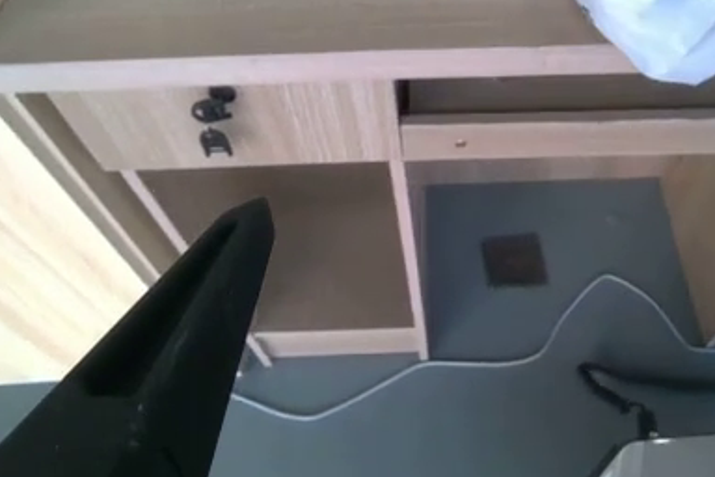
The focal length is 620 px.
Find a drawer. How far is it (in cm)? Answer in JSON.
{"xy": [324, 123], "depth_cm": 55.4}
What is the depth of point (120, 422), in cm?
7.8
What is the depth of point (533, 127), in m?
0.570
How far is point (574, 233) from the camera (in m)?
1.210
